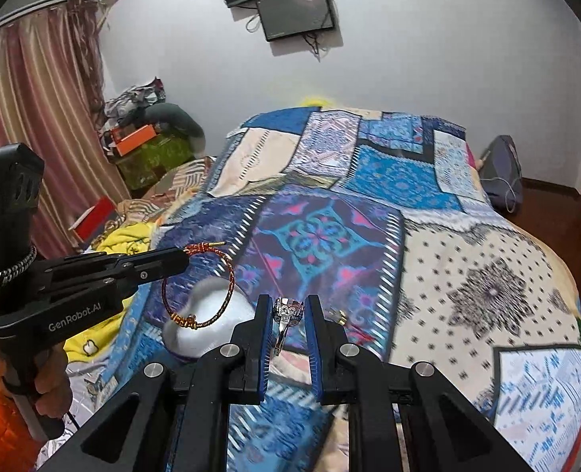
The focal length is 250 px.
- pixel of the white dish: (209, 330)
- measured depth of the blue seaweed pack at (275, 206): blue seaweed pack not visible
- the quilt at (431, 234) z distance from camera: 270 mm
